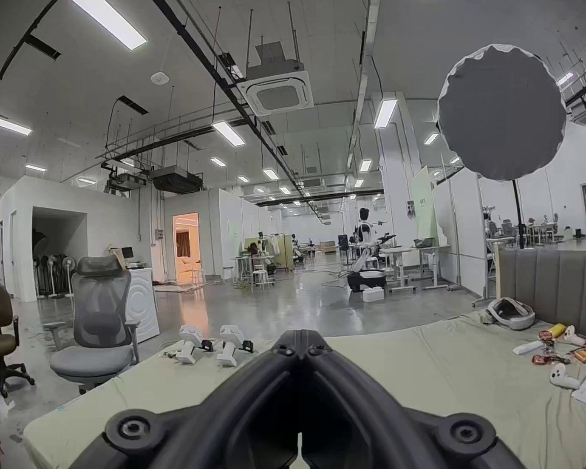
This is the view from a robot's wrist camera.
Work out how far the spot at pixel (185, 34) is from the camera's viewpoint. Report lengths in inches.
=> ~81.8 inches
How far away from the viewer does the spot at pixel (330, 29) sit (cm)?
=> ~375.9 centimeters
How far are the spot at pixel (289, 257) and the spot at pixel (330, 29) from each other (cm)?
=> ~625.2 centimeters
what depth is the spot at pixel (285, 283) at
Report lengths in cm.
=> ~609.0 centimeters
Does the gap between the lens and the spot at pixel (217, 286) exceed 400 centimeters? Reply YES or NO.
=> YES
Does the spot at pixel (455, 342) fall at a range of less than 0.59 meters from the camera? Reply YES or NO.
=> NO
